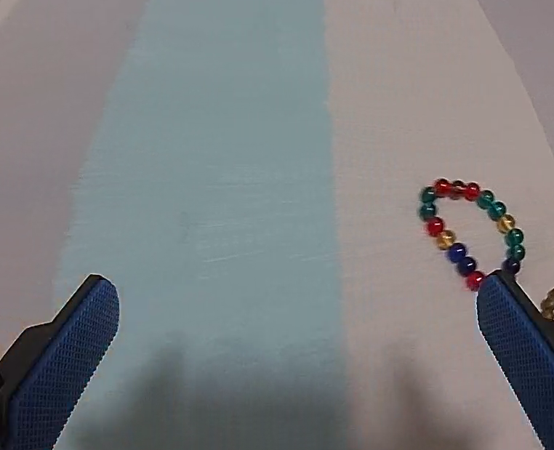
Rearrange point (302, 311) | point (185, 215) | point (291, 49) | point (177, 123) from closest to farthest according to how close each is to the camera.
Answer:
1. point (302, 311)
2. point (185, 215)
3. point (177, 123)
4. point (291, 49)

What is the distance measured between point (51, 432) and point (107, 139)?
216mm

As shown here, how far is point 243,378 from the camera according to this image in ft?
0.65

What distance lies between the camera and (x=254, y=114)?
26.9 centimetres

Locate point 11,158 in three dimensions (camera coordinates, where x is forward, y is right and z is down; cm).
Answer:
(25.4, -17.4, -3.7)

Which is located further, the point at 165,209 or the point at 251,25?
the point at 251,25

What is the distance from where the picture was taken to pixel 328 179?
0.25 metres

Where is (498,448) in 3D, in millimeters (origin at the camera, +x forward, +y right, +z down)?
(177, 103, 112)

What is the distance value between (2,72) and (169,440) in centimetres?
29.5

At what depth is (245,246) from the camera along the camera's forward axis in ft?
0.75

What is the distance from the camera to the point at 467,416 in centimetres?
18.5

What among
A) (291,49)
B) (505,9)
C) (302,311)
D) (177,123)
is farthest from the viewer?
(505,9)

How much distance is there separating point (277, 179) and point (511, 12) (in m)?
0.28

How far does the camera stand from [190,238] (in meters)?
0.23

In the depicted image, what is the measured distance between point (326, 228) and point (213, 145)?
84 millimetres

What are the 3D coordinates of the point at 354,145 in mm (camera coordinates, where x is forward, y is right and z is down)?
(257, 45, -46)

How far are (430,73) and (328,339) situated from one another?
19.7 centimetres

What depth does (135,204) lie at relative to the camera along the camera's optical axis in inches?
9.43

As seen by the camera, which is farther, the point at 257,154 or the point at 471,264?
the point at 257,154

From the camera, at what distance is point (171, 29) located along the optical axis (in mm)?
310

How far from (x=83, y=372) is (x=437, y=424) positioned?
0.522 ft

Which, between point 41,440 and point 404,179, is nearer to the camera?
point 41,440

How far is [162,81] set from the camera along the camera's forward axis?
0.930ft
